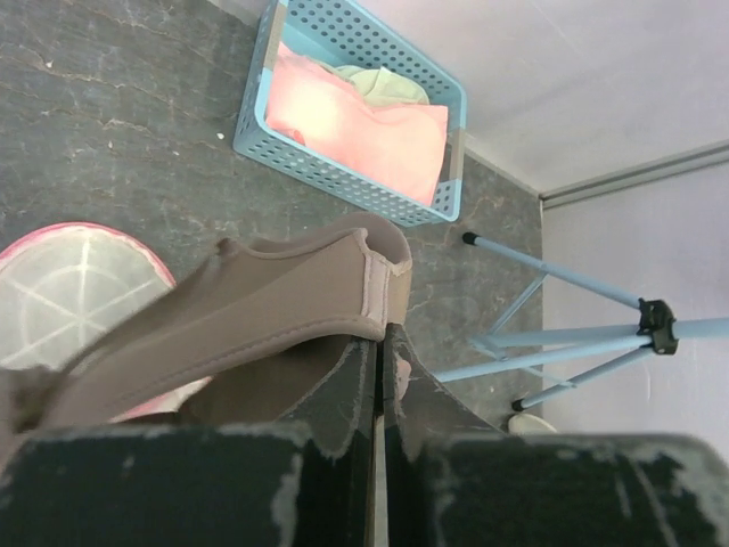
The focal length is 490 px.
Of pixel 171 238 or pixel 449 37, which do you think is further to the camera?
pixel 449 37

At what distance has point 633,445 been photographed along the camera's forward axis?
3.2 centimetres

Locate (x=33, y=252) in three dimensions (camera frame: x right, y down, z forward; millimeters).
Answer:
(-255, -16, 390)

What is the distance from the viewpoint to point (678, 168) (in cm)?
79.7

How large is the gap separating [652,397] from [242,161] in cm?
69.9

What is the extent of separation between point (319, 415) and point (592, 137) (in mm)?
828

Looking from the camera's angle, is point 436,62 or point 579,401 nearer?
point 436,62

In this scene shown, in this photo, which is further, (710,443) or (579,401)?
(579,401)

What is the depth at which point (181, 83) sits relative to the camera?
1.689ft

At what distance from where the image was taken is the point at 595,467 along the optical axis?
0.103ft

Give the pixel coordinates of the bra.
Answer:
(238, 308)

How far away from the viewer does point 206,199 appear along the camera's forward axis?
51.5cm

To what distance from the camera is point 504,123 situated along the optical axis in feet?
2.533

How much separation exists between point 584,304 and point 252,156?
0.641 metres

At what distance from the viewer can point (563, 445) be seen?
0.107ft

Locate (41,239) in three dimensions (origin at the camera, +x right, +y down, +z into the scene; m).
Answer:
(-0.250, -0.026, 0.391)

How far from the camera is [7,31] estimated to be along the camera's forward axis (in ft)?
1.394

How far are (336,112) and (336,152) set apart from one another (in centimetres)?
4.5
